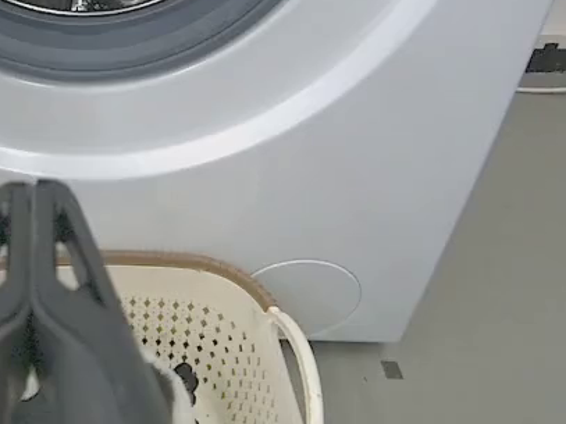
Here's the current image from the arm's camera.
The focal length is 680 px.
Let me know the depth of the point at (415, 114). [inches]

21.0

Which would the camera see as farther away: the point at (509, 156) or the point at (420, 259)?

point at (509, 156)

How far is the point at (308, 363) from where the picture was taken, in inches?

20.2

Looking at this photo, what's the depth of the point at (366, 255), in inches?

24.8

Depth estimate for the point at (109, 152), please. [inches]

20.7

